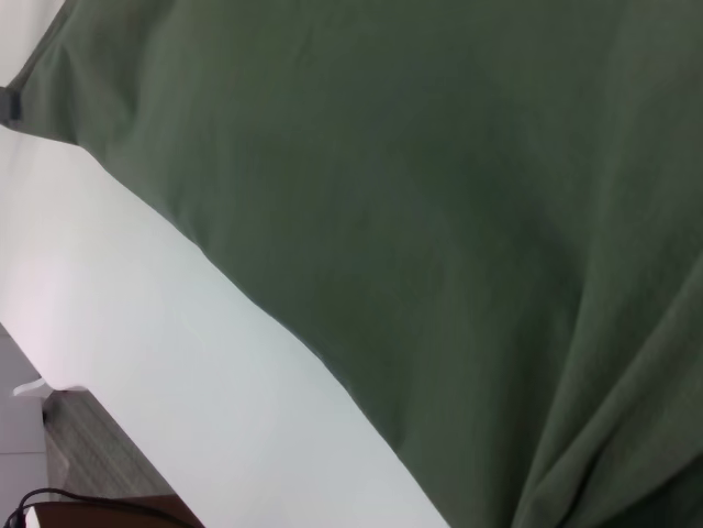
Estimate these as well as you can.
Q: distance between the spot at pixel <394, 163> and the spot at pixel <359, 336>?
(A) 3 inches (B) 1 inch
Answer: (A) 3 inches
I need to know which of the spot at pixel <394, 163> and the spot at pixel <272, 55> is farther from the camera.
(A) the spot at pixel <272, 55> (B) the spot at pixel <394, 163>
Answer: (A) the spot at pixel <272, 55>
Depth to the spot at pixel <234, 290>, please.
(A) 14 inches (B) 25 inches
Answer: (A) 14 inches
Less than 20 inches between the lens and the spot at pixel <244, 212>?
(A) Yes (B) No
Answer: (A) Yes
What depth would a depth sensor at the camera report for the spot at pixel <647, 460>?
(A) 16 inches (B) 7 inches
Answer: (B) 7 inches
